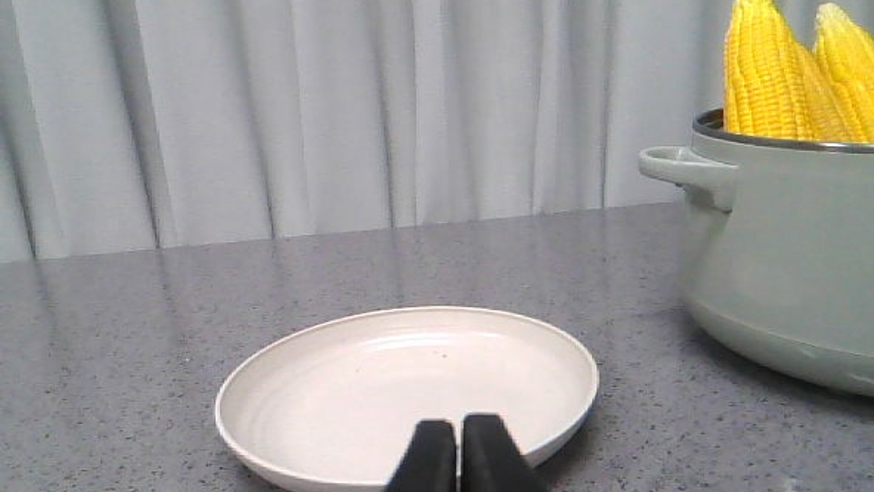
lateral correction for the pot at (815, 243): Right
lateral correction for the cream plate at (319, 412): Left 0.068m
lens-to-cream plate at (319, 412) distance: 0.393m
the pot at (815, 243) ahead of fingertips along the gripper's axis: 0.230m
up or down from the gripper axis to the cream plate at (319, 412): Down
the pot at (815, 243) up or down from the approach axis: Down
